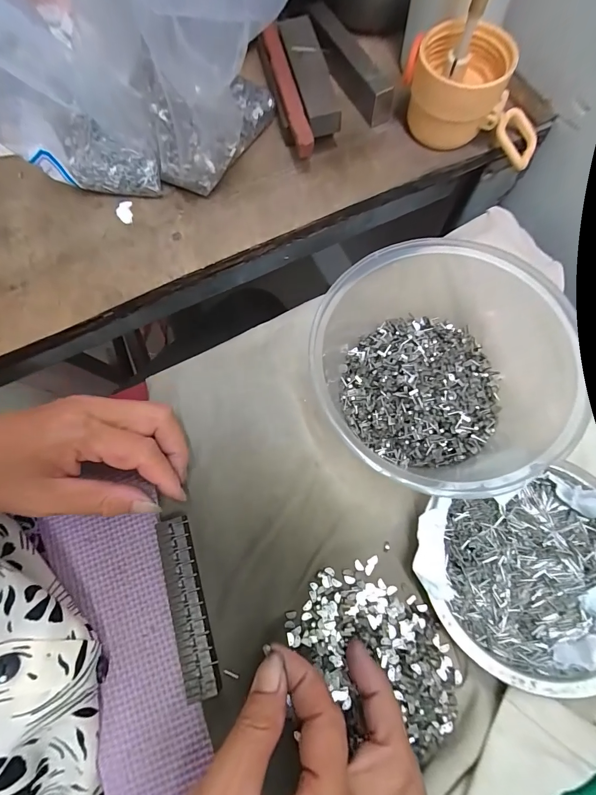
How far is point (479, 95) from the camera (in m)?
0.226
